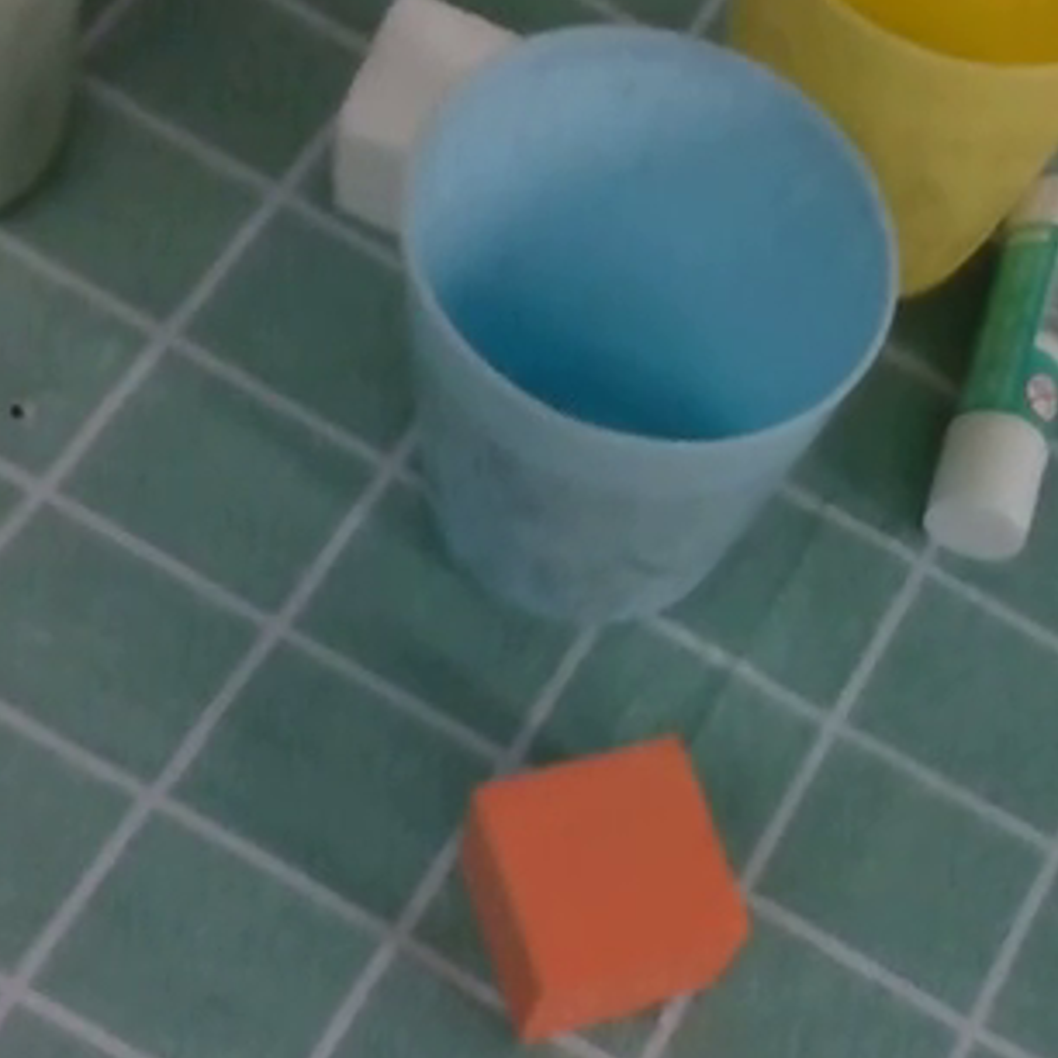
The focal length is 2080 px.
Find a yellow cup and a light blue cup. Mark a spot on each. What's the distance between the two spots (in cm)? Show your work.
Yellow cup: pixel (956, 25), depth ≈ 42.8 cm
Light blue cup: pixel (648, 233), depth ≈ 37.3 cm
Difference across the image ≈ 8.3 cm
Depth difference = 42.8 - 37.3 = 5.5 cm
Total distance = √(difference across the image² + depth difference²) = √(8.3² + 5.5²) = 10.0 cm
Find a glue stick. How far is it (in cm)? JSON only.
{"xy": [1032, 330], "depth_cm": 42.2}
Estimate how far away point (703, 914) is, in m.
0.34
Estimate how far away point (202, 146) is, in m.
0.42
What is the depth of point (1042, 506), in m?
0.43
